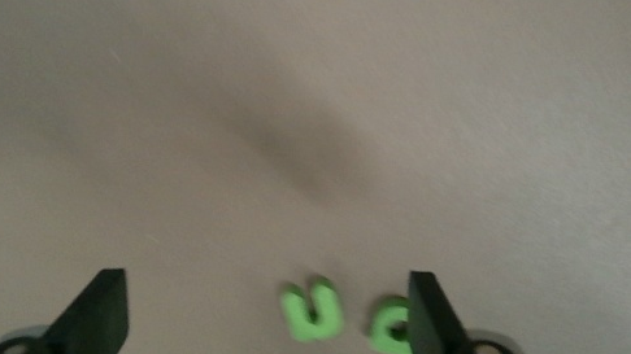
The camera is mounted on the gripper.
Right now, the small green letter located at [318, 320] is 3 in from the gripper tips.
